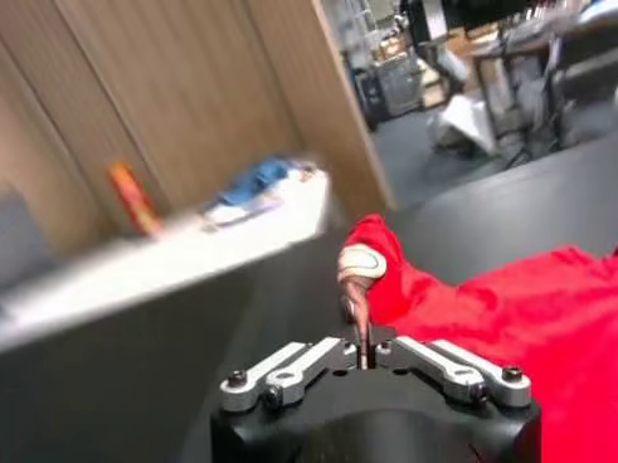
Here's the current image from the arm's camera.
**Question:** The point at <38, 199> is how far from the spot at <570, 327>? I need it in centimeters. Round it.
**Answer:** 160 cm.

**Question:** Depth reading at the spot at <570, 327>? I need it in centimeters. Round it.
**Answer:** 25 cm.

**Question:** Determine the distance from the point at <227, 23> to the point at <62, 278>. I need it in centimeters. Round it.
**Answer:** 88 cm.

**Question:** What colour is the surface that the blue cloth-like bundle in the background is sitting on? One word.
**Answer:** White

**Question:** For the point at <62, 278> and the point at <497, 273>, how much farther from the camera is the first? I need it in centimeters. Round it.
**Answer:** 83 cm.

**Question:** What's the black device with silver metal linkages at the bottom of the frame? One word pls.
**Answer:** Gripper

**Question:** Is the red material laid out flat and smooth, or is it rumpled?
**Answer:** It's rumpled, with part of it bunched up at the jaws.

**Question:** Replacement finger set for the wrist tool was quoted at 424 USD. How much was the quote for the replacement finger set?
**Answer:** It was quoted at 424 USD.

